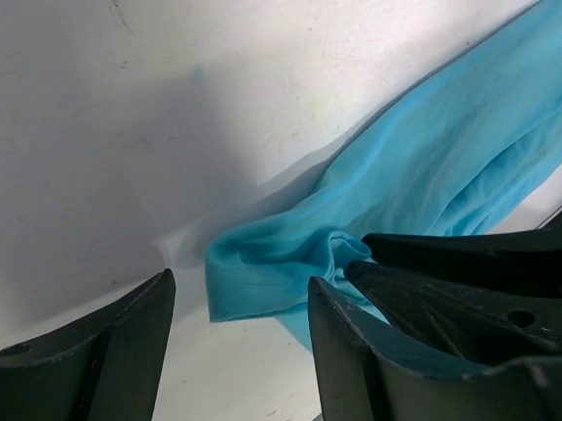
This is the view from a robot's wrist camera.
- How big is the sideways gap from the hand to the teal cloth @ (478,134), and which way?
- right: 15.2 cm
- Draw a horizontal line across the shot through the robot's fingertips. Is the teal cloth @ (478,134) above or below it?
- above
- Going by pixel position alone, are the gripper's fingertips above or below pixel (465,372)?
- above
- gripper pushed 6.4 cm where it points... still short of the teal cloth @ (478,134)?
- yes
